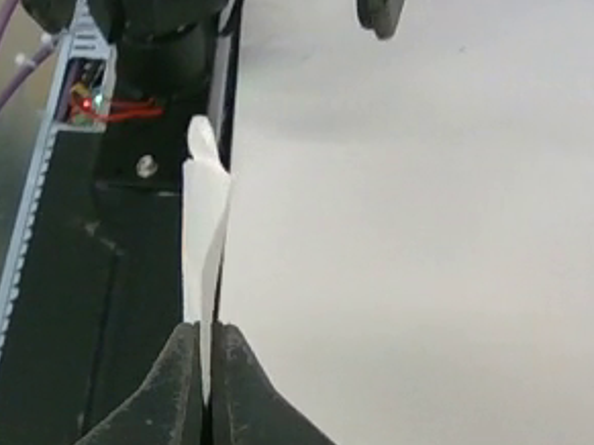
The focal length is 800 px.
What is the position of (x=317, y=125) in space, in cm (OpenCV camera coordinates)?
(1.3, -6.9, 57.5)

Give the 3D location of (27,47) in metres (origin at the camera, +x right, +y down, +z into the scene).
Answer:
(-0.208, -0.135, 0.601)

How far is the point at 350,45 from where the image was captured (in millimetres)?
617

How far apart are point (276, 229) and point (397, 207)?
0.268 feet

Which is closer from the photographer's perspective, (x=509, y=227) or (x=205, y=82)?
(x=509, y=227)

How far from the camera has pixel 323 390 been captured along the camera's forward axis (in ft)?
1.55

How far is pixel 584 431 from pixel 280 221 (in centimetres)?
22.1

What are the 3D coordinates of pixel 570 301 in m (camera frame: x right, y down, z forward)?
(0.167, 0.049, 0.510)

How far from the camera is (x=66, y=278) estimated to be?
0.50 m

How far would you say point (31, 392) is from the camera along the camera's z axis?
45.7 cm

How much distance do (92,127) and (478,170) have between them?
27.0cm

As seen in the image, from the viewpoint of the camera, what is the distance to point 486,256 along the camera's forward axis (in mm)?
524

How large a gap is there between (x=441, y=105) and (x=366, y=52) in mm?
72

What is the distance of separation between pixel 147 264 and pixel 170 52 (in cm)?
14.2

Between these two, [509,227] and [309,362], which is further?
[509,227]

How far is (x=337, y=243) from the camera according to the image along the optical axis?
1.721 ft

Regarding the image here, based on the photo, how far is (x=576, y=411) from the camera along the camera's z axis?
1.547 ft

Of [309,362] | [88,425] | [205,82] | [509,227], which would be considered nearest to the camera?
[88,425]

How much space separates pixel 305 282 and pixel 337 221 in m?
0.05

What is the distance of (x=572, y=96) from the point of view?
0.60m

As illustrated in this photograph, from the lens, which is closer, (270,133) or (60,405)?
(60,405)

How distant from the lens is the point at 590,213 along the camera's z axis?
54.5 centimetres

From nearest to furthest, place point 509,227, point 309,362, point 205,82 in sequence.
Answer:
1. point 309,362
2. point 509,227
3. point 205,82
